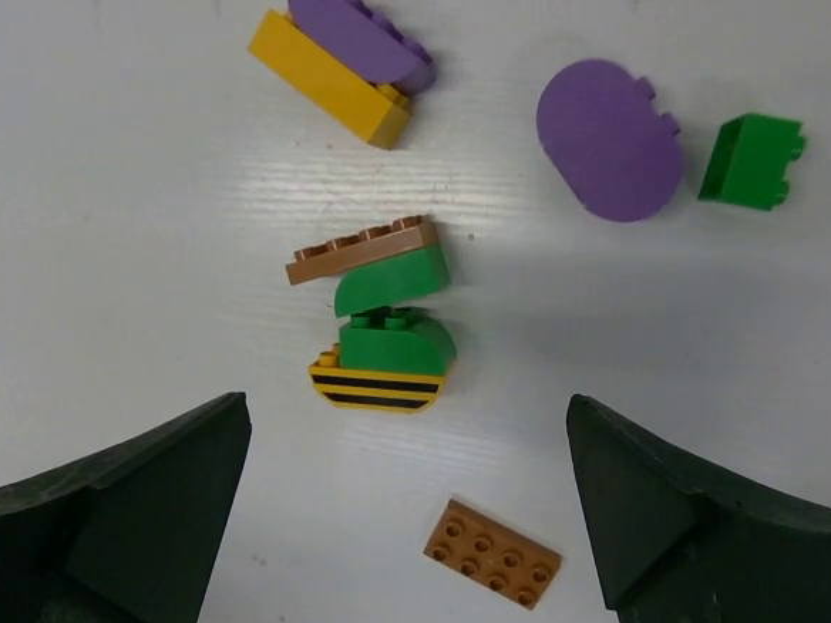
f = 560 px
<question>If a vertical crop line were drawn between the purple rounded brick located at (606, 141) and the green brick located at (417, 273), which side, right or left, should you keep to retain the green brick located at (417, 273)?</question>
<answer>Left.</answer>
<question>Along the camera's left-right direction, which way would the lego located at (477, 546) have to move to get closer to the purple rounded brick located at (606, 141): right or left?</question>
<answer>Right.</answer>
